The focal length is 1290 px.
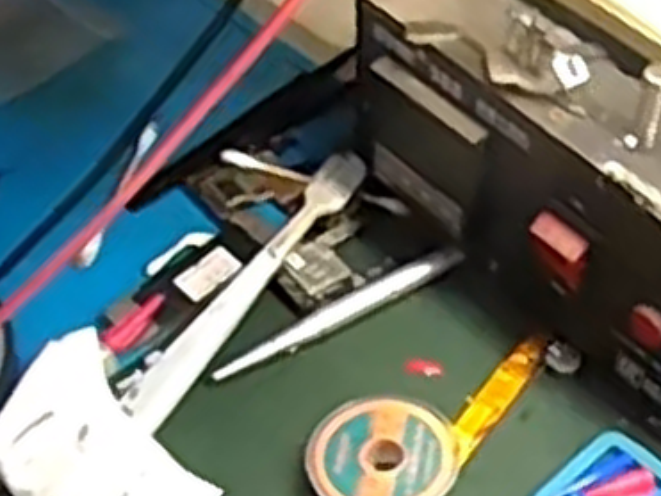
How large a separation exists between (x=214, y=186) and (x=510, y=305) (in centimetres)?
11.5

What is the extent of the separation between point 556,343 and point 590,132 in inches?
3.28

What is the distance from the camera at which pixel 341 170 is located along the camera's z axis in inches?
18.02

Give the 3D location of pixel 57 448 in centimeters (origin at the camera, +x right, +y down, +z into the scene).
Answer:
(-8.1, 6.0, 38.8)

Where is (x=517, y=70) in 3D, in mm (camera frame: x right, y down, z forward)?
(55, -52, 380)

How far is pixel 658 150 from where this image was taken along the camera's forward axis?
0.36m

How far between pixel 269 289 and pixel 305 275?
0.049ft

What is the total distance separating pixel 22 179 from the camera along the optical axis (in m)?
0.48

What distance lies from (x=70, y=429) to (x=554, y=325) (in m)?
0.16

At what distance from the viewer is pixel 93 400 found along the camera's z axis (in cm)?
39.9

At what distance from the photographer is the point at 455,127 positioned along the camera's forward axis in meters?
0.40

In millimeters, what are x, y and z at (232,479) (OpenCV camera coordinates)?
(-30, 71, 395)

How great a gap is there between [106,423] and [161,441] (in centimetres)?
1.8

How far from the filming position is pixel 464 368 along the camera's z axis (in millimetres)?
422

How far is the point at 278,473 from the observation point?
0.39 metres

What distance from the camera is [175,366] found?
0.41m

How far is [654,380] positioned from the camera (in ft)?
1.28

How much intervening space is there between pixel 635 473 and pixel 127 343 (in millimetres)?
166

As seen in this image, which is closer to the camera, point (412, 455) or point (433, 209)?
point (412, 455)

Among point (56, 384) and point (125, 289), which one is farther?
point (125, 289)

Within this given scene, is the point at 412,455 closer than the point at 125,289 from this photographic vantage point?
Yes
